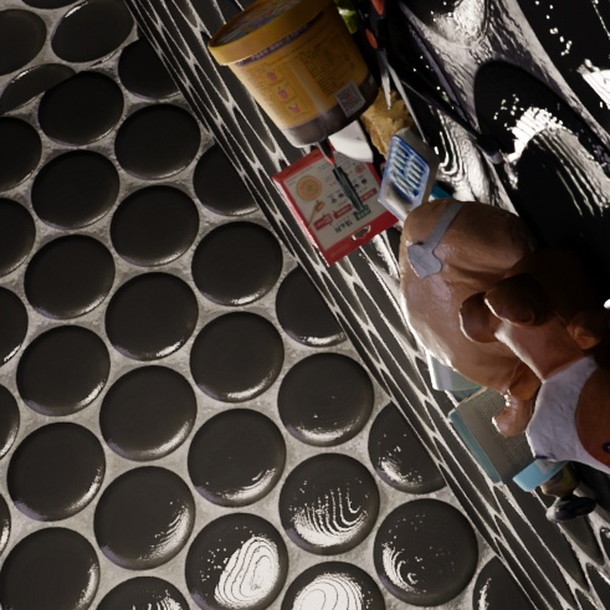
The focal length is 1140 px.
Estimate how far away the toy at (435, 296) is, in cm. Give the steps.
Opposite edges: (495, 206), (504, 435)
Actual size parallel to the image plane ≈ 20.2 cm
Apparent size = √((504 − 495)² + (435 − 206)²) = 229 px
Distance from the camera = focal length × actual size ÷ apparent size = 1140 × 20.2 ÷ 229 = 100.6 cm
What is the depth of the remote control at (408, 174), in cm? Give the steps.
Opposite edges: (419, 135), (398, 221)
Actual size parallel to the image plane ≈ 8.1 cm
Apparent size = √((419 − 398)² + (221 − 135)²) = 89 px
Distance from the camera = focal length × actual size ÷ apparent size = 1140 × 8.1 ÷ 89 = 103.8 cm
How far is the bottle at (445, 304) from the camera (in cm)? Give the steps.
Opposite edges: (523, 227), (522, 400)
Actual size parallel to the image plane ≈ 16.5 cm
Apparent size = √((523 − 522)² + (400 − 227)²) = 173 px
Distance from the camera = focal length × actual size ÷ apparent size = 1140 × 16.5 ÷ 173 = 108.7 cm
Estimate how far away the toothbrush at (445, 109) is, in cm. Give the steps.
Opposite edges: (382, 54), (505, 158)
Actual size parallel to the image plane ≈ 13.4 cm
Apparent size = √((505 − 382)² + (158 − 54)²) = 161 px
Distance from the camera = focal length × actual size ÷ apparent size = 1140 × 13.4 ÷ 161 = 94.9 cm
